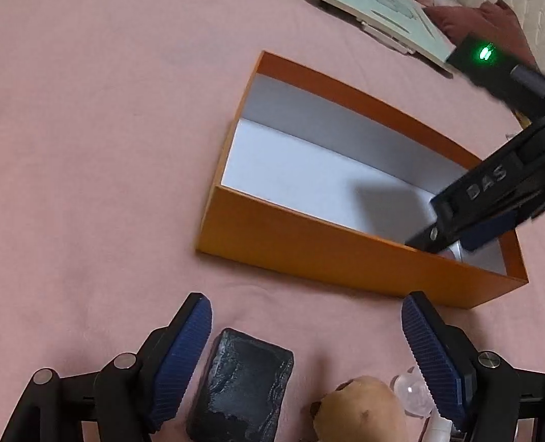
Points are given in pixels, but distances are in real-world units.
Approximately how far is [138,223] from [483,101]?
74.9cm

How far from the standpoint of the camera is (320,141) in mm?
254

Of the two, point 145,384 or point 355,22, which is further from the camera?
point 355,22

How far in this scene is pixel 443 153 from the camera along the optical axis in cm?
24.7

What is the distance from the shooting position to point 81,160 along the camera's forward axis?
0.587 ft

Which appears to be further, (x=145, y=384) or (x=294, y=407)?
(x=294, y=407)

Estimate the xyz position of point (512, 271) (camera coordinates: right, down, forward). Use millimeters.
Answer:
(195, 44, 200)

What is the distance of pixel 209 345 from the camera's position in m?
0.15

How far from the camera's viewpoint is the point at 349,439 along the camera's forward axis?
12.3cm

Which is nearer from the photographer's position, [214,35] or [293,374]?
[293,374]

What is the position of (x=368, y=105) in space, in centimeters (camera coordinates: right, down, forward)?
(7.2, -8.9, 22.1)

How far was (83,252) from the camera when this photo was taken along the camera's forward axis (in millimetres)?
152

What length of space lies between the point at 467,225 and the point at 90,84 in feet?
0.95

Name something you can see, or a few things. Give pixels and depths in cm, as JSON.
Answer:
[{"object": "orange box", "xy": [307, 248], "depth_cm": 15.9}]

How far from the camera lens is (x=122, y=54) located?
9.61 inches

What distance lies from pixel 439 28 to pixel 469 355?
1158mm

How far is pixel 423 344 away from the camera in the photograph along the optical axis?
0.09 meters

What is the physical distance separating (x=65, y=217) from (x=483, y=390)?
0.21m
